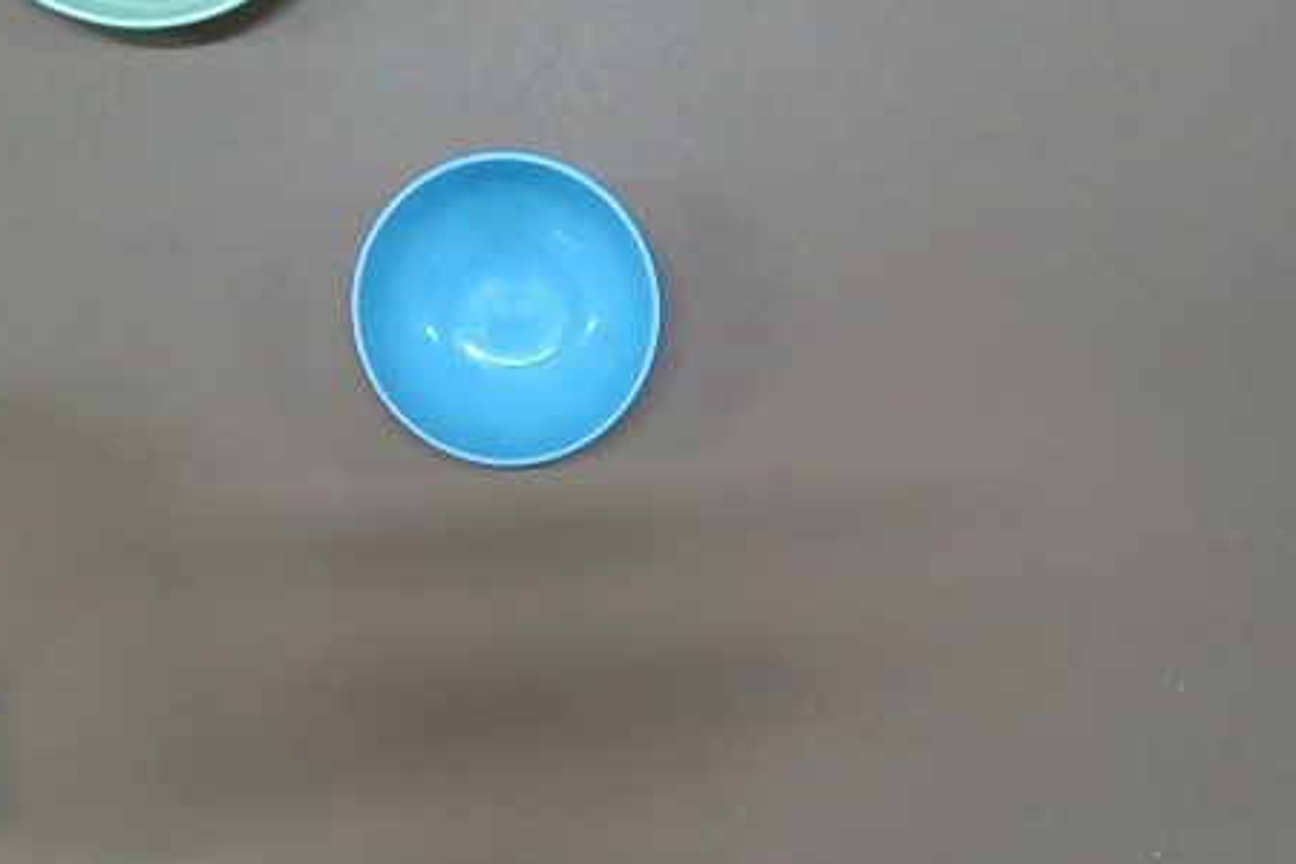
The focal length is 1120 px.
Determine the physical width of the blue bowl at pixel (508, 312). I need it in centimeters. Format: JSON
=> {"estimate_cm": 13.7}
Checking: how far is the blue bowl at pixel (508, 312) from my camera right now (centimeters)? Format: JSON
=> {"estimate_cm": 52.9}
